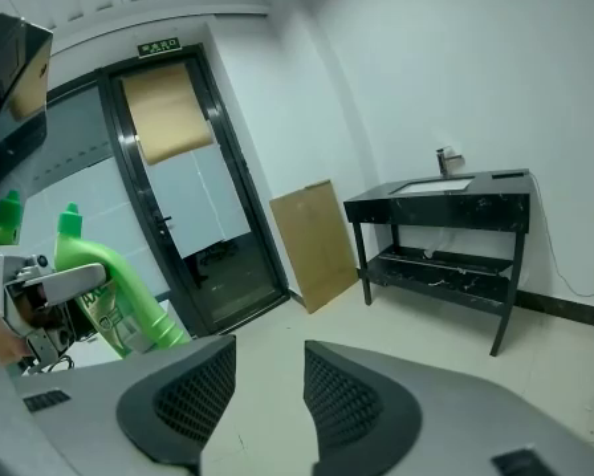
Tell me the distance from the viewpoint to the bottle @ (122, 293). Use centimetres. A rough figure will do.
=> 16 cm.
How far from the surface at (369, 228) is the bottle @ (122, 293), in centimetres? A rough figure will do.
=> 163 cm.
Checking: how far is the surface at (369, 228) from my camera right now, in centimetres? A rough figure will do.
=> 160 cm.
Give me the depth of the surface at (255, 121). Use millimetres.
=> 1329 mm.
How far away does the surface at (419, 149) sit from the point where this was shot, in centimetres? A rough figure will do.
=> 119 cm.
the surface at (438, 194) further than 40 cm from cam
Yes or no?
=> Yes.
